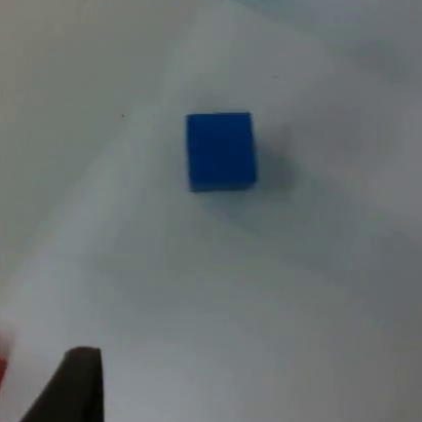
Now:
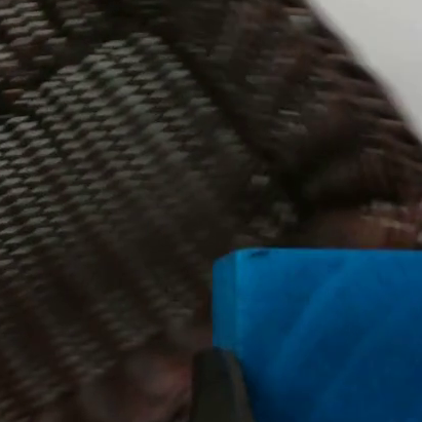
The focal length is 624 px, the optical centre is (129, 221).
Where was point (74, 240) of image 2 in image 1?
out of view
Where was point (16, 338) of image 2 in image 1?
out of view
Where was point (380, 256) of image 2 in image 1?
moved
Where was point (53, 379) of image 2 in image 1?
out of view
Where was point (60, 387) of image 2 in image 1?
out of view
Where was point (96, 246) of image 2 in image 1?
out of view
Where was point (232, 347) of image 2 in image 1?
on the gripper
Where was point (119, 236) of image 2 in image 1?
out of view
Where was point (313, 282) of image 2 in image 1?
moved
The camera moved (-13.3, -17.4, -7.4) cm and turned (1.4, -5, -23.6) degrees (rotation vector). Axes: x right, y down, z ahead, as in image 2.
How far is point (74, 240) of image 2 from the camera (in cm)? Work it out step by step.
In image 1: out of view, so can't triangulate
Depth by eye: about 39.4 cm
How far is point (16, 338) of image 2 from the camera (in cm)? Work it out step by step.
In image 1: out of view, so can't triangulate
Depth by eye: about 38.3 cm
